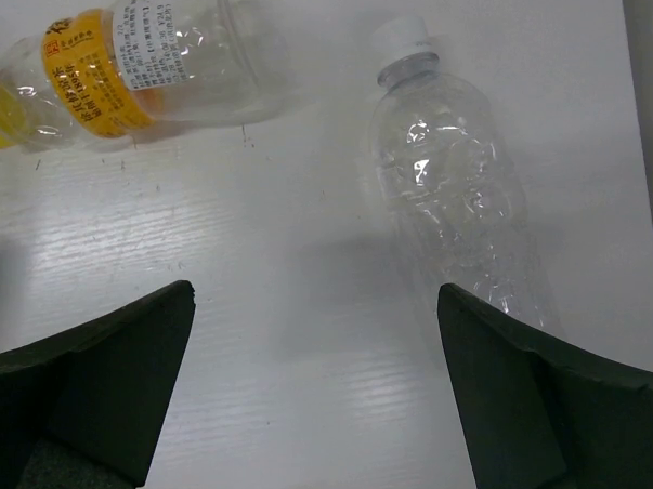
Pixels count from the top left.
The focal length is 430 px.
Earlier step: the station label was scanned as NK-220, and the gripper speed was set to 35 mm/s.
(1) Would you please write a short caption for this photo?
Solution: Two plastic bottles lie on a pale surface in front of a gripper's open fingers.
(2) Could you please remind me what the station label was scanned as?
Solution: The station label was scanned as NK-220.
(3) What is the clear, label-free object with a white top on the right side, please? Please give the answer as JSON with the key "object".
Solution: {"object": "plastic bottle"}
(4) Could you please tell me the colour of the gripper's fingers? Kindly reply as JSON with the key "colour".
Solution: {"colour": "black"}
(5) How far would I have to move to get from the point at [131, 197] to the yellow-labelled bottle @ [126, 68] in a straight line, in inches?
Solution: 3.1 inches
